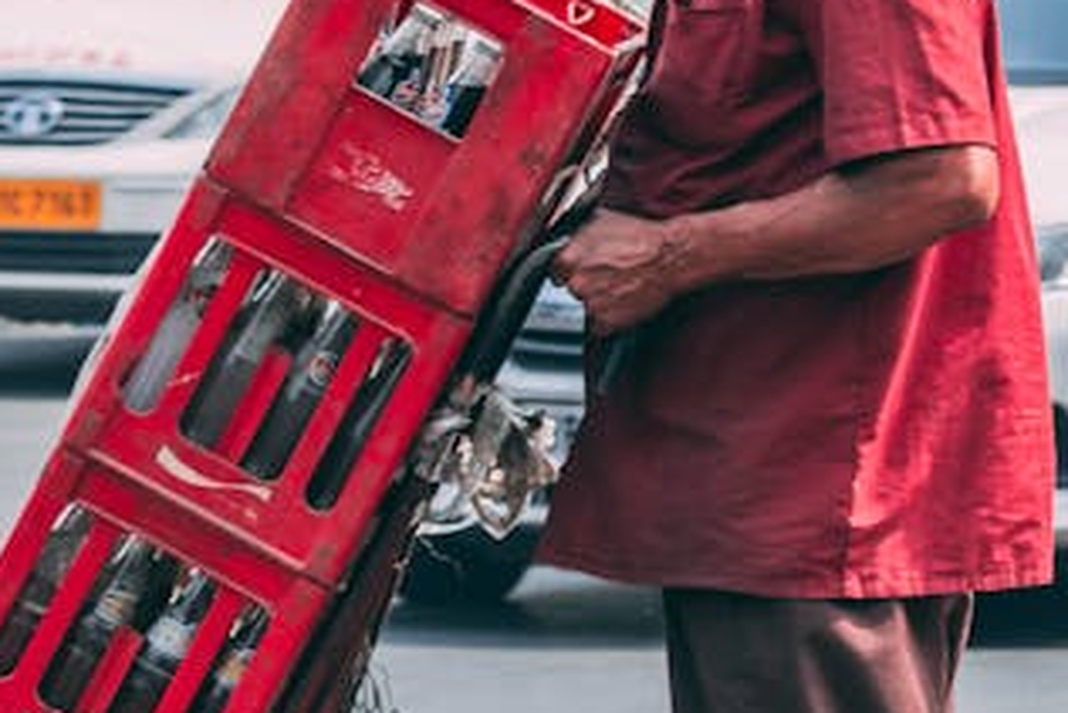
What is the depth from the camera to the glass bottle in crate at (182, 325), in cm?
674.5
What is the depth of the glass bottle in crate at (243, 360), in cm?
674.0
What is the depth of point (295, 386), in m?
6.725
